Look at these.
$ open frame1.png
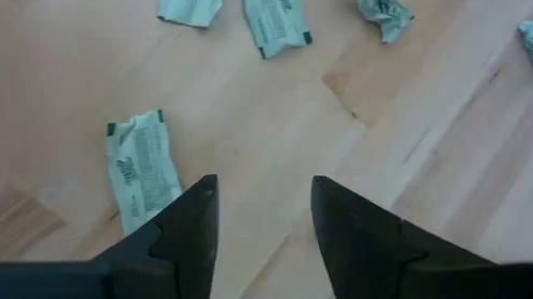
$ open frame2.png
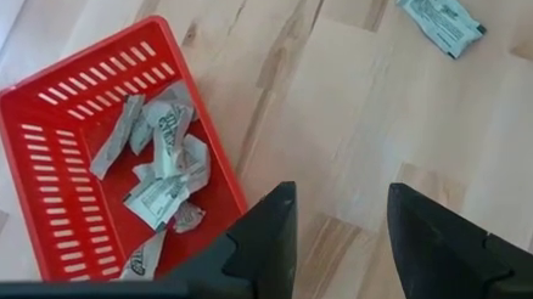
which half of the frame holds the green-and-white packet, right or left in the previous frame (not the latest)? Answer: Left.
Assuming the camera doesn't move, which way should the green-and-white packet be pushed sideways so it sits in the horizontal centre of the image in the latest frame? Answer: Left.
